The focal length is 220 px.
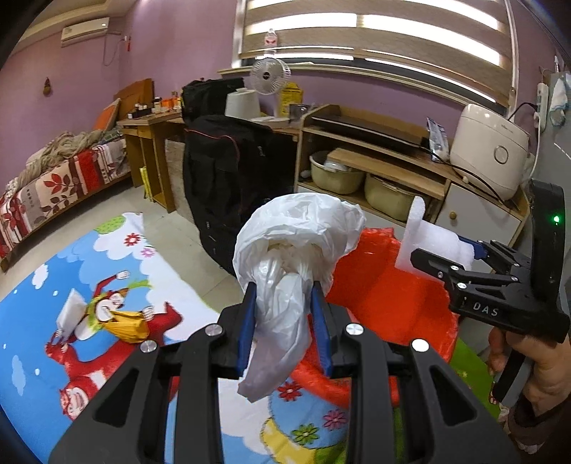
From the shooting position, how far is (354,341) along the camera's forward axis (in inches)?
2.77

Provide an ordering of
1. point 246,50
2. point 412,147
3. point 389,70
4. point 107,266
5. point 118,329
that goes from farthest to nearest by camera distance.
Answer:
point 246,50, point 389,70, point 412,147, point 107,266, point 118,329

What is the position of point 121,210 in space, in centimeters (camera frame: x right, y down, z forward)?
(-142.1, -21.7, 152.2)

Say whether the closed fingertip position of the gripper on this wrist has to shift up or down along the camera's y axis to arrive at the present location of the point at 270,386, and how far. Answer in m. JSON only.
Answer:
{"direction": "down", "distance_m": 0.042}

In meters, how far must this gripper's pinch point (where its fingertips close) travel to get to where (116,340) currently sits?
0.25

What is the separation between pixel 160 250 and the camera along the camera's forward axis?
1.20 metres

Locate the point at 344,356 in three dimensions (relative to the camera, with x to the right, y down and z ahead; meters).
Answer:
(0.021, 0.043, 0.067)

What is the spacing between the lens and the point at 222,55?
3.303ft

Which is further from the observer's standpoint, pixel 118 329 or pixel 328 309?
pixel 118 329

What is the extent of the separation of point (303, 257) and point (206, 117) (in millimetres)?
845

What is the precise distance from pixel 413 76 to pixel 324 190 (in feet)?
2.17

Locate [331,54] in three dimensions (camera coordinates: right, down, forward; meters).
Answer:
(0.223, -0.851, 0.759)

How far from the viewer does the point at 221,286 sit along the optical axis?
103.8cm

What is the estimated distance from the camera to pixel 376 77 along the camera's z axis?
66.1 centimetres

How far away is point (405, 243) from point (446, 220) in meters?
0.48

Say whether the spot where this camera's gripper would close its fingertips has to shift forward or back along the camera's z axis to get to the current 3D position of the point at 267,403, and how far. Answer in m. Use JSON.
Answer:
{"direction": "forward", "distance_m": 0.042}

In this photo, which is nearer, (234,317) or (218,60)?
(234,317)

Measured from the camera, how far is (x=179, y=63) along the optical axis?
47.89 inches

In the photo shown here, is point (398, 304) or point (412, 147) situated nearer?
point (398, 304)

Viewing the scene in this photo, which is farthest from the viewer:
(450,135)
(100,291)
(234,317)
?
(450,135)

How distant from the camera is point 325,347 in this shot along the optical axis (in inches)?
2.84

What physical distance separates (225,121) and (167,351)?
81.6cm

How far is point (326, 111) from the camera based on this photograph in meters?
0.74

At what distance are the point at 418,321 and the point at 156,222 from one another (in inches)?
64.17

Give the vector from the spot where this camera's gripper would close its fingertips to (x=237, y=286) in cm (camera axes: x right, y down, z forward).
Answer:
(-22.8, 21.8, 91.4)

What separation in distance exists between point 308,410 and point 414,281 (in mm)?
257

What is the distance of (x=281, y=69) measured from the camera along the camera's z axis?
646 mm
